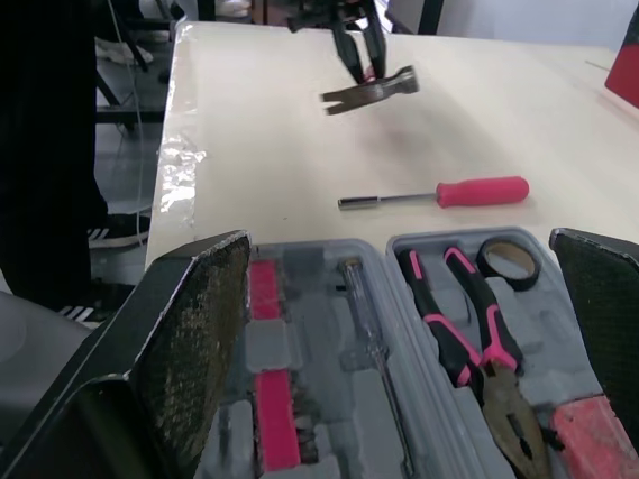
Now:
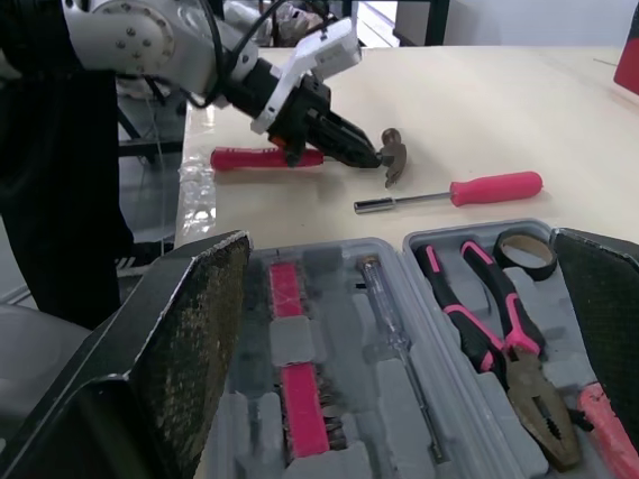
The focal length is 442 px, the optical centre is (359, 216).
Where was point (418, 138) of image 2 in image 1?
[406, 133]
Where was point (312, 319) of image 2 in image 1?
[290, 322]
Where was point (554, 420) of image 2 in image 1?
[527, 439]
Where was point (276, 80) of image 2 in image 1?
moved
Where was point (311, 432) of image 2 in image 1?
[283, 444]
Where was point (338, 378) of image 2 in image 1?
[313, 386]
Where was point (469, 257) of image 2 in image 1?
[452, 264]
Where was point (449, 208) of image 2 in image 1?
[435, 209]
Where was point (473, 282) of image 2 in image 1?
[454, 290]
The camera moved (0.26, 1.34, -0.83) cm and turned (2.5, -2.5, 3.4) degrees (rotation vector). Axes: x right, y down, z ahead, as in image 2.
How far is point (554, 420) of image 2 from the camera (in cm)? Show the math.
Same point in image 1: (527, 439)
Lens distortion: small
With the camera's turn undone = (527, 439) rotated by (-2.5, 2.5, -3.4) degrees = (568, 457)
Parallax in y = 457 - 420 = 37 px
Pixels from centre = 457 - 216 = 241 px
Depth = (focal length * move down - pixels from centre * move ahead) / parallax = (442 * 1.34 - 241 * (-0.83)) / 37 = (592.28 - (-200.03)) / 37 = 792.31 / 37 = 21.4 cm
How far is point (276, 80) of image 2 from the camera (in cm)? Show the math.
Same point in image 1: it moved, so can't triangulate
Depth ≈ 36.1 cm
